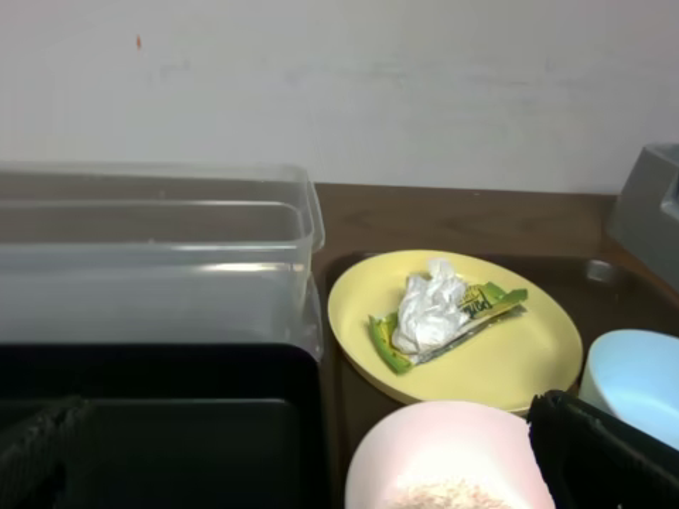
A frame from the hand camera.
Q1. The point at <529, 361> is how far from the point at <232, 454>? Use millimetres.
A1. 219 millimetres

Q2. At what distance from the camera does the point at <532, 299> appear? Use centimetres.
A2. 38.6 centimetres

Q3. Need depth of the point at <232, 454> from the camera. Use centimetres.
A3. 26.1 centimetres

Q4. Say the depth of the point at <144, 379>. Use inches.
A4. 11.2 inches

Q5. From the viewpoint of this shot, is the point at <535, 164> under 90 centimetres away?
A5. Yep

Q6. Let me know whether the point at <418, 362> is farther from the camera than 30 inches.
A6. Nope

